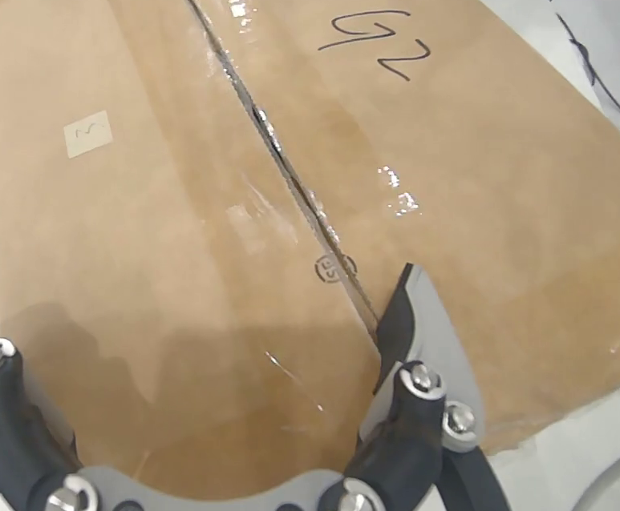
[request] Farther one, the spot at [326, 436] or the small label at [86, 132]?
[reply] Looking at the spot at [326, 436] and the small label at [86, 132], the one further back is the small label at [86, 132].
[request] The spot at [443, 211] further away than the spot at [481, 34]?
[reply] no
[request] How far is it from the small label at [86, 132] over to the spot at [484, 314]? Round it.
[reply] Measured point to point, the small label at [86, 132] and the spot at [484, 314] are 16 cm apart.
